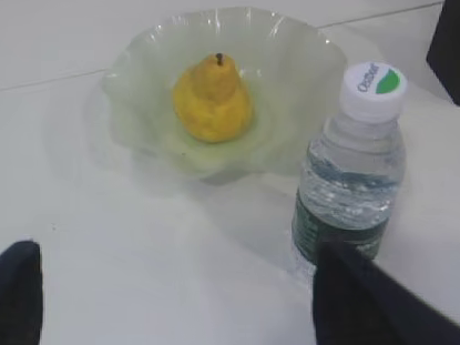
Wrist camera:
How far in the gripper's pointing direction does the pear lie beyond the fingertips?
approximately 33.7 centimetres
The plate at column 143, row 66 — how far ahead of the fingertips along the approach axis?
approximately 41.5 centimetres
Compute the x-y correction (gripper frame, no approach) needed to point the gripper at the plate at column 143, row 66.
2.8 centimetres to the left, 5.4 centimetres down
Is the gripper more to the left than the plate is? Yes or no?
no
